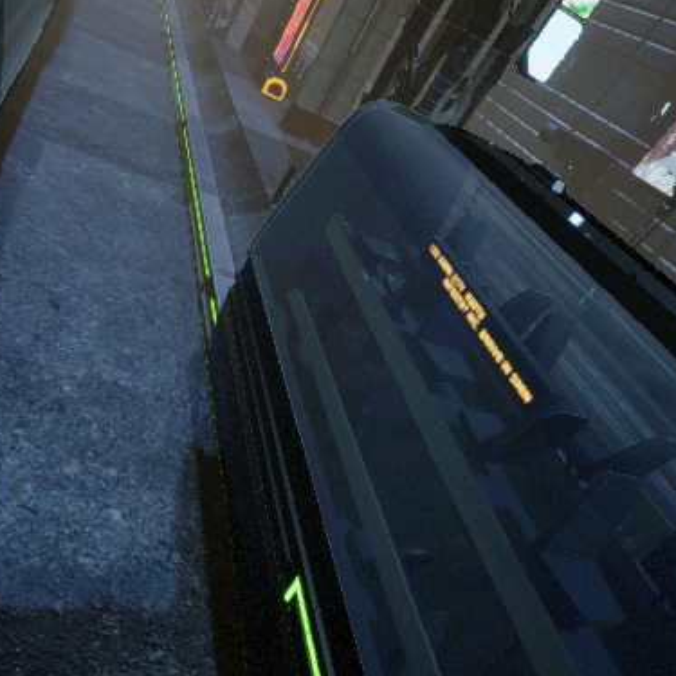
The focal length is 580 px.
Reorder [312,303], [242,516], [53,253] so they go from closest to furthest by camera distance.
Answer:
[242,516]
[312,303]
[53,253]

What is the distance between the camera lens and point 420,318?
7205 mm

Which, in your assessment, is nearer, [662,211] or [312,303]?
[312,303]

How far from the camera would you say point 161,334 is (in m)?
11.1

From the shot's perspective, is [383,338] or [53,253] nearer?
[383,338]

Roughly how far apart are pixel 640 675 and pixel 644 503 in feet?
5.04

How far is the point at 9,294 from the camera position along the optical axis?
963 cm

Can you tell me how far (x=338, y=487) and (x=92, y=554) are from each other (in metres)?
3.49

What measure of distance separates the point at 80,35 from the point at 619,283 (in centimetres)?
2511

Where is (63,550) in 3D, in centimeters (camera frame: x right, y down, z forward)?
(-347, 267, 704)

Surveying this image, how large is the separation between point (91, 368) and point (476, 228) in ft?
21.5

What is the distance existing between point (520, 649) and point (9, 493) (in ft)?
20.0

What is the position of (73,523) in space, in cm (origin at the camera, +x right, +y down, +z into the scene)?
(-351, 243, 735)

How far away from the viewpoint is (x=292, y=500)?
5832mm

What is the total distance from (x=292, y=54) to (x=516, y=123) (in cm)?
1241

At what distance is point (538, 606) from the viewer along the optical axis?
3717mm

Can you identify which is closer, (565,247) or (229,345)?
(565,247)

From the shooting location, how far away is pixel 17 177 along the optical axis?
12379 millimetres

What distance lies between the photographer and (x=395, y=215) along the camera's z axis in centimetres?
701

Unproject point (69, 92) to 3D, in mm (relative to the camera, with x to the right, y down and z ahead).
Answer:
(-8798, -8041, 17410)

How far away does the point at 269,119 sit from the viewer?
74.2 ft

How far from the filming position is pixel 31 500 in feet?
23.8

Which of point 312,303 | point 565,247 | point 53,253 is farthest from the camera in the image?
point 53,253
